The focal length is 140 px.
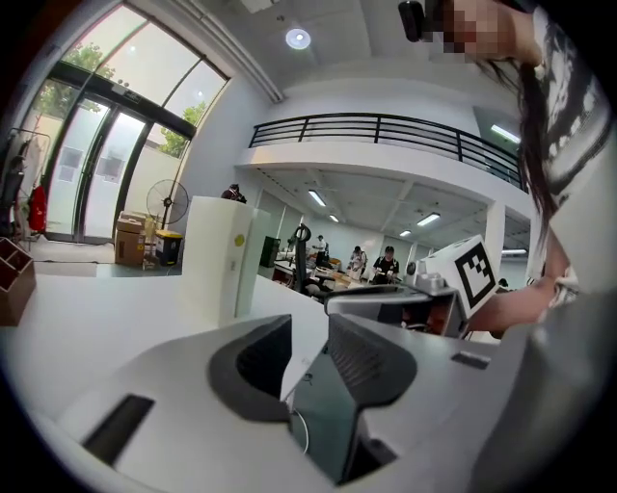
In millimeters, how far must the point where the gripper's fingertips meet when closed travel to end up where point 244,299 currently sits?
358

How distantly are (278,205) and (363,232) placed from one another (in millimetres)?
3438

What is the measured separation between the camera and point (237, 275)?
1.122 feet

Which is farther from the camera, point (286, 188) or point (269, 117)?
point (286, 188)

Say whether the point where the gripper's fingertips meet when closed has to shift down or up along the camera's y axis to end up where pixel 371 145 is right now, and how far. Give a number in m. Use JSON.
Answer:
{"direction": "up", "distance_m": 1.635}

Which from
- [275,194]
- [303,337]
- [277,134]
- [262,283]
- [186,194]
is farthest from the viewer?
[275,194]

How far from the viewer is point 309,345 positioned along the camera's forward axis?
1.165 ft

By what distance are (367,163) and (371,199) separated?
190.8 centimetres

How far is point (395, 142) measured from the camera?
2.008 meters

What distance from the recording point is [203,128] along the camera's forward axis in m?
2.167

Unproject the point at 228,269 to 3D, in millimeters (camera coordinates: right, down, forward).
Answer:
(-189, 61, 313)

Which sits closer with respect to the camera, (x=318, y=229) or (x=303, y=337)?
(x=303, y=337)

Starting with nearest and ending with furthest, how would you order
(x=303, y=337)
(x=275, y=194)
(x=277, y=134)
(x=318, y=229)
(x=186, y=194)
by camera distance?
1. (x=303, y=337)
2. (x=186, y=194)
3. (x=277, y=134)
4. (x=275, y=194)
5. (x=318, y=229)

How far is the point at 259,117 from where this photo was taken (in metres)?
3.206

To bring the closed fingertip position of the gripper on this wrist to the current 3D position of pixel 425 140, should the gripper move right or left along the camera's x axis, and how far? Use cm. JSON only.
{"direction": "right", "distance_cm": 201.1}

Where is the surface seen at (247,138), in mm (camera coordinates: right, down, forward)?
(-1635, -2785, 3159)

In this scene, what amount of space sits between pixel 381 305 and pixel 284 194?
5492 mm

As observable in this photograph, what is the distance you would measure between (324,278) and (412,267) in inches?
62.66

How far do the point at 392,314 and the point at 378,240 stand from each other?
574.2 cm

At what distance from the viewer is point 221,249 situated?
300 millimetres

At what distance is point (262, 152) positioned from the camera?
2.829 m

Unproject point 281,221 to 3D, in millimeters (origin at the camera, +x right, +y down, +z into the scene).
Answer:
(-1109, -845, 5590)

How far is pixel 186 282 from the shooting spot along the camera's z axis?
36.1cm

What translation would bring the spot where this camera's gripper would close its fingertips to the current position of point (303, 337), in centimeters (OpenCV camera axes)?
(-2.6, 22.3, 27.0)

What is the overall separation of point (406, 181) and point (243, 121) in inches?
158.69

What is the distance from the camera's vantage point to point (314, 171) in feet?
9.543

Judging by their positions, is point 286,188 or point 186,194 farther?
point 286,188
